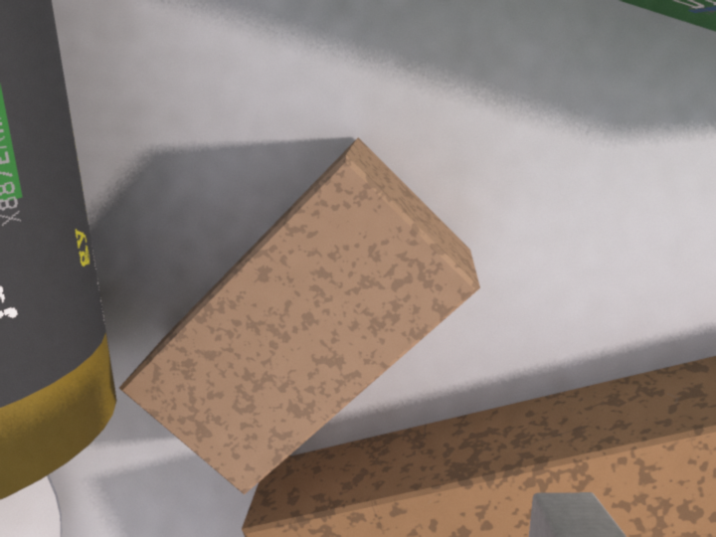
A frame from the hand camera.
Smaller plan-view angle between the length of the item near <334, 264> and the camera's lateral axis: 46°
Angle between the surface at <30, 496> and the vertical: 0°
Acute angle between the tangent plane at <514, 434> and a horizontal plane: 90°
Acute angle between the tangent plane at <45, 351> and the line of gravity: 19°
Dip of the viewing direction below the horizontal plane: 71°
